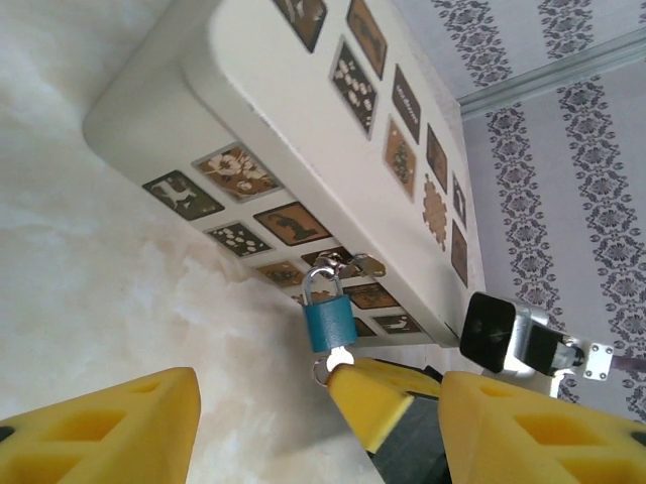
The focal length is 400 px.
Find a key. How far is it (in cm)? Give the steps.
Pixel: (342, 355)
Opposite edges: (326, 361), (350, 353)
Size in pixels = √((350 - 326)² + (361 - 353)²) = 25 px
True size ≈ 1.3 cm
Distance from the camera = focal length · true size / size in pixels = 400 · 1.3 / 25 = 20.8 cm
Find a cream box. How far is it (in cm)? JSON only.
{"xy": [294, 112], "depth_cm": 14.2}
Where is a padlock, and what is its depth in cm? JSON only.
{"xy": [330, 321], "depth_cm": 19.8}
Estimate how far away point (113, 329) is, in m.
0.160
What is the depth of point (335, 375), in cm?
20.1
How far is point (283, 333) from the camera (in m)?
0.244
